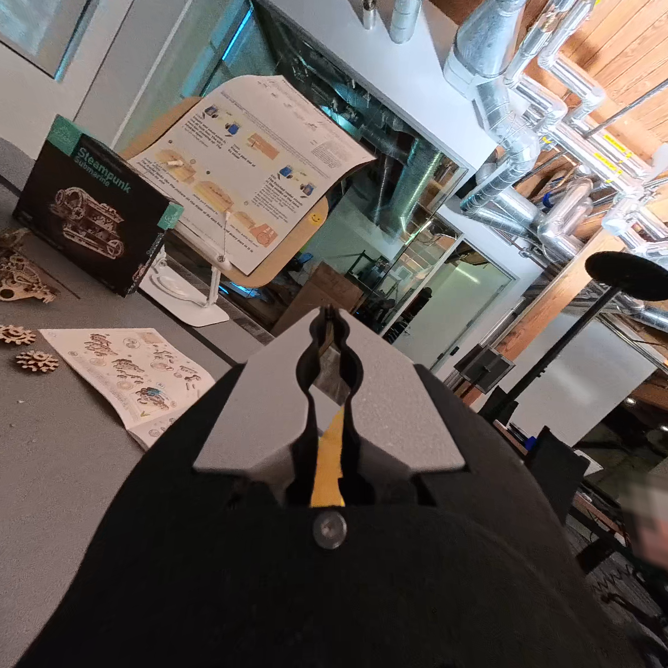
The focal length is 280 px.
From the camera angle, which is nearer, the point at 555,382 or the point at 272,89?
the point at 272,89

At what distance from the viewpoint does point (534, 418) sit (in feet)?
15.251

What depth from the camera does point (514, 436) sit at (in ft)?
6.905

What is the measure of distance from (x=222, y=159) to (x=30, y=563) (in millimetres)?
562

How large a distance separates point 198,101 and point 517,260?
428.0cm

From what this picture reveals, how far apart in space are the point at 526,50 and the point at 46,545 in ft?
9.612

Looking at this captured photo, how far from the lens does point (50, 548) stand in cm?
17.6

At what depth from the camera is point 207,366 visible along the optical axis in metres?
0.444

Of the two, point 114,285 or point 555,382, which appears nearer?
point 114,285

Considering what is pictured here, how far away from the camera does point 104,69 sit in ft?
8.253

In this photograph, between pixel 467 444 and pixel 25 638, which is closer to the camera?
pixel 467 444

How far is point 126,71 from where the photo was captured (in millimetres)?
2504

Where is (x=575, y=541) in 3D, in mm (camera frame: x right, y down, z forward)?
(3737, 3214, 4341)

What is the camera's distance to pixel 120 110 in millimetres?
2565

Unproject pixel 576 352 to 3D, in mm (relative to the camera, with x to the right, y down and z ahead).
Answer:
(3847, 295, 4449)

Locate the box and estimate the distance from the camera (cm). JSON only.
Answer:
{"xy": [90, 209], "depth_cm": 41.3}

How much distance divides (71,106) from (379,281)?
414.6 centimetres

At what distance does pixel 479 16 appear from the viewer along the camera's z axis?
6.186 feet
